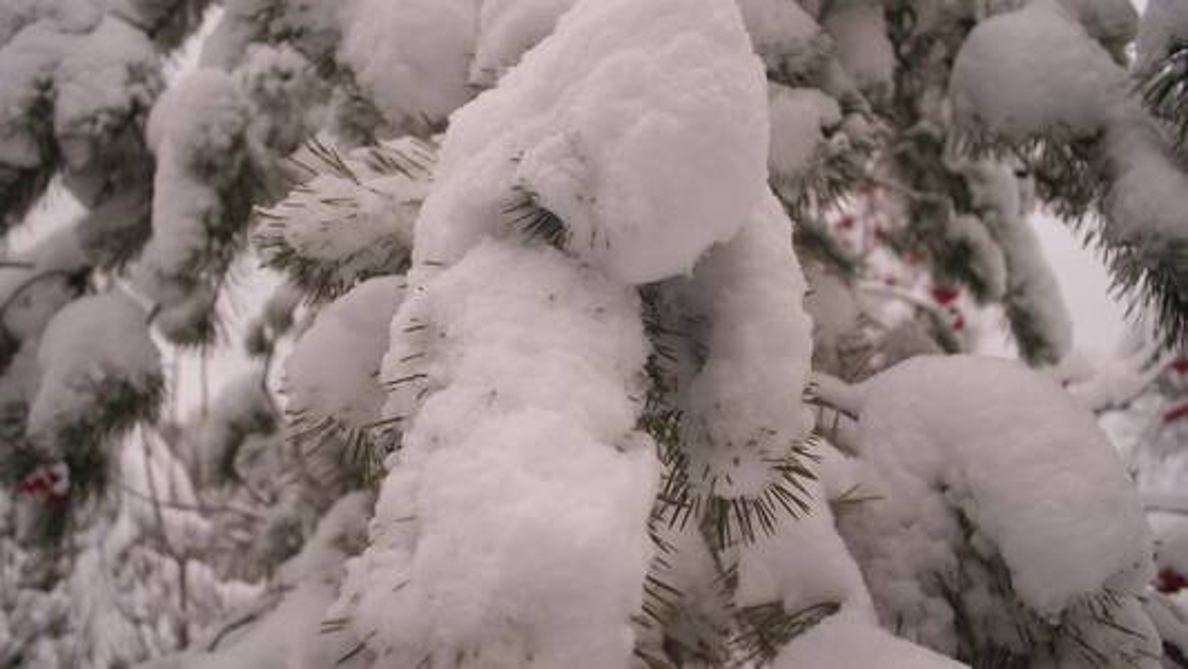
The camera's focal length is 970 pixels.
Q: Compare the depth of the snow drift on foliage at (1013, 471) and the clump of snow at (750, 355). Which is farther?
A: the snow drift on foliage
Q: From the camera, how far is the surface at (683, 351)?
A: 60.2cm
Q: I want to know how far the surface at (605, 467) is from the camera.
A: 45.4cm
Q: Give the 3D distance separating the snow drift on foliage at (1013, 471) and the clump of snow at (750, 355).
A: 33.8cm
Q: Camera distance of the surface at (616, 217)?
A: 51.4cm
